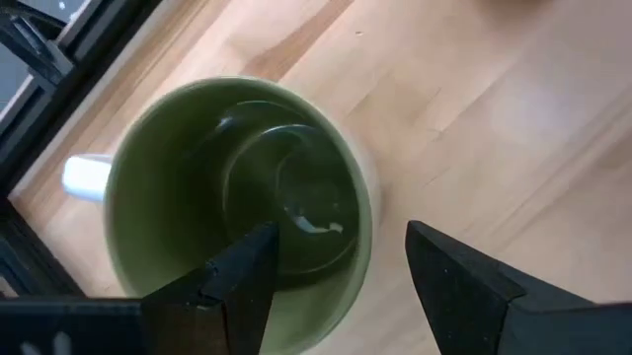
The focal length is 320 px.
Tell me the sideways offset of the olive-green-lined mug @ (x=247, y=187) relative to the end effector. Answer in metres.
0.049 m to the left or so.
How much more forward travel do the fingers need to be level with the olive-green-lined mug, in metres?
Approximately 0.065 m.
